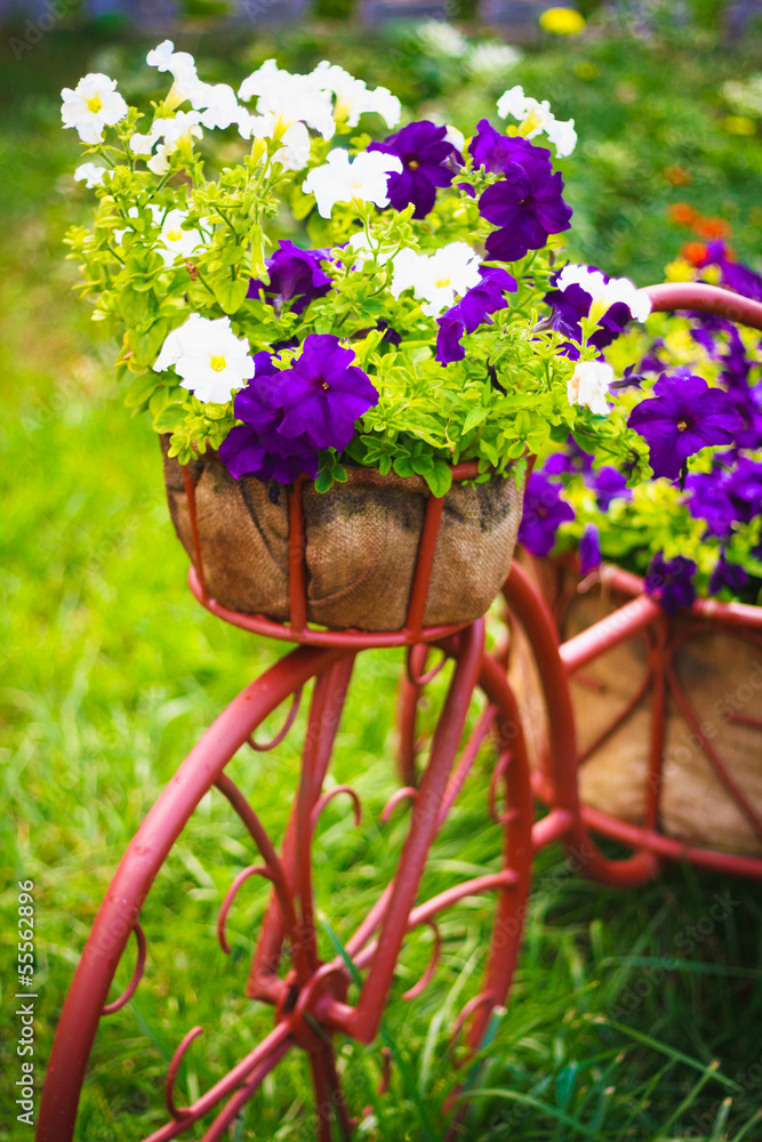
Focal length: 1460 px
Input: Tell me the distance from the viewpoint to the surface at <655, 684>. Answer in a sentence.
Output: That's 142.9 cm.
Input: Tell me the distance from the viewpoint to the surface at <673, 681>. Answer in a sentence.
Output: That's 141.5 cm.
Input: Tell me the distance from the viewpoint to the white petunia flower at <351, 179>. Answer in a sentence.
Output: That's 91.8 cm.
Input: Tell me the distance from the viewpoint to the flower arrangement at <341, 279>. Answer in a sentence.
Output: That's 95.7 cm.
